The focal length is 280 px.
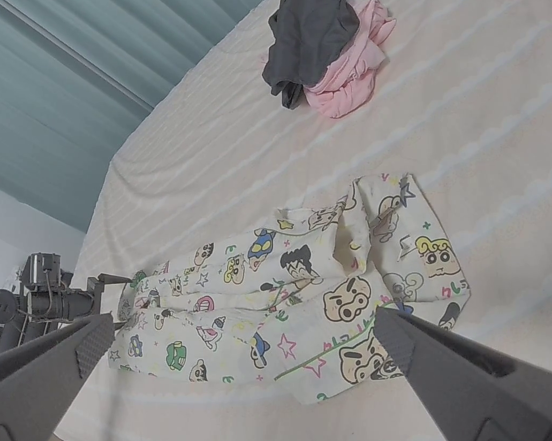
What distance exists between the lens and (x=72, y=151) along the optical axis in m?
1.674

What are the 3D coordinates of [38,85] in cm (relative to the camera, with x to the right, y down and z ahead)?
(-152.1, -83.2, 123.5)

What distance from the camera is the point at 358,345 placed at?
23.4 cm

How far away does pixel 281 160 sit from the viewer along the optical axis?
1.492 feet

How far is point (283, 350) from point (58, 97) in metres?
1.998

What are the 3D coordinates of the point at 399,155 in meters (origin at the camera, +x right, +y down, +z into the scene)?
(0.151, -0.074, 0.317)

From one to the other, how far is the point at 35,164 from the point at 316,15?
237.4 cm

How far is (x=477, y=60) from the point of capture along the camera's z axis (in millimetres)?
279

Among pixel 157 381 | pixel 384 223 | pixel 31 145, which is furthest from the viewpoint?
pixel 31 145

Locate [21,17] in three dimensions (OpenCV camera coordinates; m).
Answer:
(-1.433, -1.118, 0.890)

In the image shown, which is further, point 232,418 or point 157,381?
point 157,381

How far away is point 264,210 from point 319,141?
13.5 centimetres

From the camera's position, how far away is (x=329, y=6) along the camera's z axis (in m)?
0.382

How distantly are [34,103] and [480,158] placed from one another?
7.305 feet

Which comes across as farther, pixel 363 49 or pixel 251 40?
pixel 251 40

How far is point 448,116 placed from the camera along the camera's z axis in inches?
11.37

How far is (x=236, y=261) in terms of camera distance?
0.386 m

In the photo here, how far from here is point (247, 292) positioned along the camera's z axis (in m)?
0.363

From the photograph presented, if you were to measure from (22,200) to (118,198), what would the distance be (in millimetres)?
1910

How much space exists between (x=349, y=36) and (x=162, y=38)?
139.8cm

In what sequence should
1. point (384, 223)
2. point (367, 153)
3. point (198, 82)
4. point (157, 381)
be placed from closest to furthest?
point (384, 223)
point (367, 153)
point (157, 381)
point (198, 82)

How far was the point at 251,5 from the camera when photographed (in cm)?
123.5
